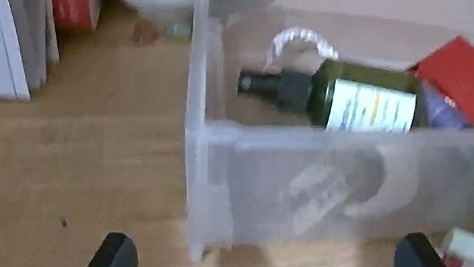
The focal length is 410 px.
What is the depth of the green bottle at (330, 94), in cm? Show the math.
True size ≈ 9.3 cm
Opposite edges: (238, 90), (420, 98)
Size in the image = √((420 − 238)² + (98 − 90)²) = 182 px
Depth = focal length × true size / size in the image = 410 × 9.3 / 182 = 21.0 cm
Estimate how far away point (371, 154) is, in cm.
13.2
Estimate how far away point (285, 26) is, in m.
0.272
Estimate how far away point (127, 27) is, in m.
0.285
